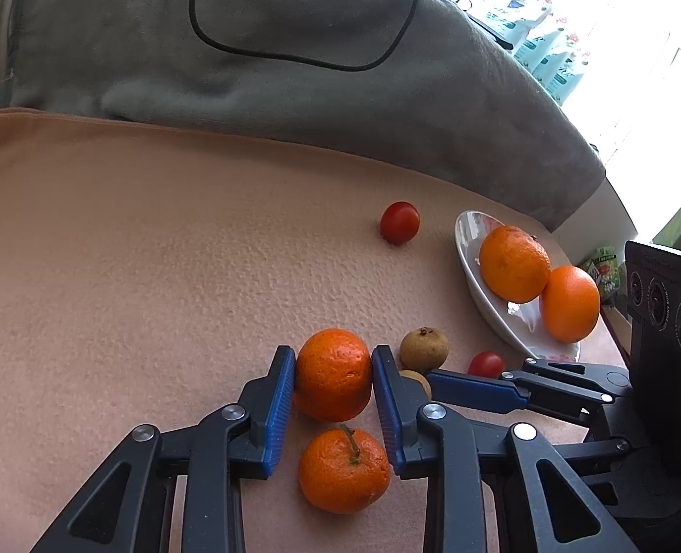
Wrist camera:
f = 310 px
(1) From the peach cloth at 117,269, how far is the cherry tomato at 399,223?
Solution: Looks like 18.9 centimeters.
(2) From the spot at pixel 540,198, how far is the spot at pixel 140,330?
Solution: Looks like 52.9 centimeters.
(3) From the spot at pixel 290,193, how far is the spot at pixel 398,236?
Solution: Looks like 8.7 centimeters.
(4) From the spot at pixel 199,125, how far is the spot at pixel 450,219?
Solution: Looks like 25.3 centimeters.
